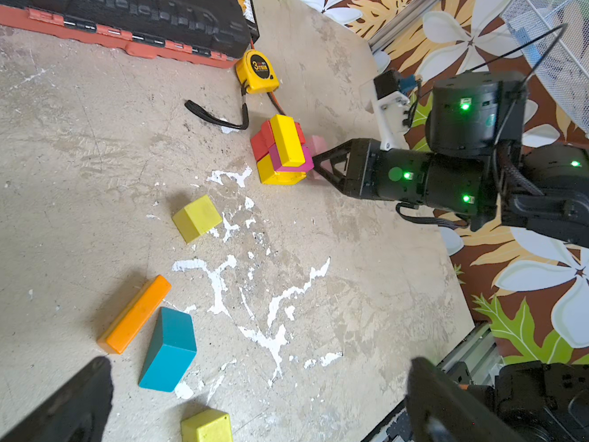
Would the centre of the photo get closer to the orange bar if the orange bar were nudged slightly leftward?
a. yes
b. no
Answer: b. no
If the teal block at (168, 349) slid sideways at a constant speed, which way, left or right, would get it out of the photo later?
a. left
b. right
Answer: b. right
Which half of a non-mirrored copy of this photo contains the teal block at (168, 349), right or left?
a. right
b. left
Answer: b. left
If a banner gradually covered the image from the top down, which of the yellow cube at (208, 441) or the orange bar would be hidden first?
a. the orange bar
b. the yellow cube
Answer: a. the orange bar
Reading the image line by line, starting at the top like a page of text, which of the teal block at (168, 349) or the yellow cube at (208, 441) comes later?
a. the yellow cube
b. the teal block
Answer: a. the yellow cube
